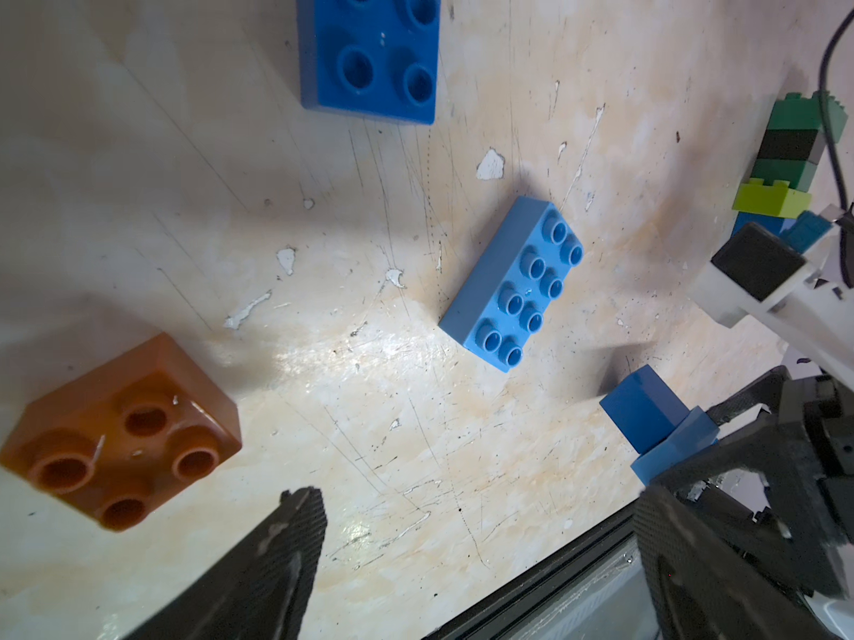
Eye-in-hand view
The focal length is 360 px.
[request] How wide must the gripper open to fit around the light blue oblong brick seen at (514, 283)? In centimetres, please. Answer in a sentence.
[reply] The estimated width of the light blue oblong brick seen at (514, 283) is 3.6 cm.
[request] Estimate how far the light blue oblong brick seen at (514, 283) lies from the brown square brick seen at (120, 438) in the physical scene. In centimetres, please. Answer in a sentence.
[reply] Measured in 3D, the distance from the brown square brick seen at (120, 438) to the light blue oblong brick seen at (514, 283) is 12.0 cm.
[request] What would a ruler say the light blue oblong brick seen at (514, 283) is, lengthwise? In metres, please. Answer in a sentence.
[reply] The actual length of the light blue oblong brick seen at (514, 283) is close to 0.061 m.
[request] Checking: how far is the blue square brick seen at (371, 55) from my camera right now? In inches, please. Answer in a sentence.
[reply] The blue square brick seen at (371, 55) is at a depth of 3.3 in.
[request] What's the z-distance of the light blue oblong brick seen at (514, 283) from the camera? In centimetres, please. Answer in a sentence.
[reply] In this image, the depth of the light blue oblong brick seen at (514, 283) is roughly 14.1 cm.
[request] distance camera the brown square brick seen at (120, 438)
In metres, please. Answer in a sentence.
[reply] Looking through the camera, the brown square brick seen at (120, 438) is about 0.083 m away.
